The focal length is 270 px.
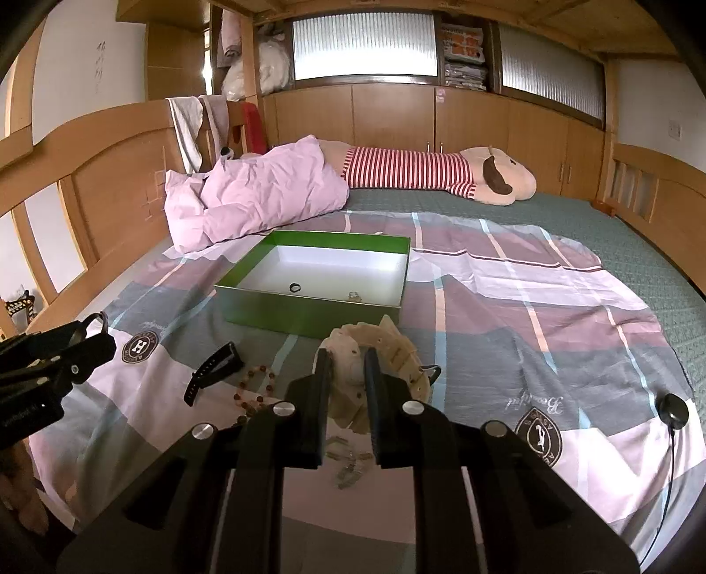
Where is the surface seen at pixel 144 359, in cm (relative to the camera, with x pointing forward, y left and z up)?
(33.7, 33.1, -11.6)

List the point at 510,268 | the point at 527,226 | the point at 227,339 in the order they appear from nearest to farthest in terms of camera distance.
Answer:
the point at 227,339
the point at 510,268
the point at 527,226

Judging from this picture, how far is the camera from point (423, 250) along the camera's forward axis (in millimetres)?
584

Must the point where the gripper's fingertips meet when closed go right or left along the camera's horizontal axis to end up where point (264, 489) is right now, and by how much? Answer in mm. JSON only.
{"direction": "left", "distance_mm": 19}

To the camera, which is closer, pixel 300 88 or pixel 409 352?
pixel 409 352

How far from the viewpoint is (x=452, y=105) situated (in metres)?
0.989

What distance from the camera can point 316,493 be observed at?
7.98 inches

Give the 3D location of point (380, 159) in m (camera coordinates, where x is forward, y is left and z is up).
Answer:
(1.009, -0.127, 0.517)

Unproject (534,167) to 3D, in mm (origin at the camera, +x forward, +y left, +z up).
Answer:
(1054, -952, 618)

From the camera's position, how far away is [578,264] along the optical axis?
19.94 inches

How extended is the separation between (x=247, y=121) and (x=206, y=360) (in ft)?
3.726

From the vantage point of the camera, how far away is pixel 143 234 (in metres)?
0.594

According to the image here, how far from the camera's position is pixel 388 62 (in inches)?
38.43

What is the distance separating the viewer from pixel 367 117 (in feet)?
3.591

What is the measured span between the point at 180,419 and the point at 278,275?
0.328 meters

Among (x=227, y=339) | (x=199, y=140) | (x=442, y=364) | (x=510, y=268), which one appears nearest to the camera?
(x=442, y=364)

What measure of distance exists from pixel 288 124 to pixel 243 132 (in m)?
0.241

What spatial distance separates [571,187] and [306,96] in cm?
147.8

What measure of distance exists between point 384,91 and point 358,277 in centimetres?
102.9

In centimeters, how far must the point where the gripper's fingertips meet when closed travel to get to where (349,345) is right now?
0.9

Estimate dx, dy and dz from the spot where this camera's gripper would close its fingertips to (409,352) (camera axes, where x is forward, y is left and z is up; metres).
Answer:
(0.020, -0.033, 0.000)

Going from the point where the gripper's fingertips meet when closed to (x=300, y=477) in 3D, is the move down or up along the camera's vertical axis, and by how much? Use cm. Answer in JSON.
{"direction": "down", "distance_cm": 15.1}

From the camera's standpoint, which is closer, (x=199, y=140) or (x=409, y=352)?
(x=409, y=352)

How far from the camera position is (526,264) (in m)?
0.521

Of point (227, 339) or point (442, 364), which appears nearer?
point (442, 364)

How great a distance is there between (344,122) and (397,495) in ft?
4.423

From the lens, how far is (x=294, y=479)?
0.215 metres
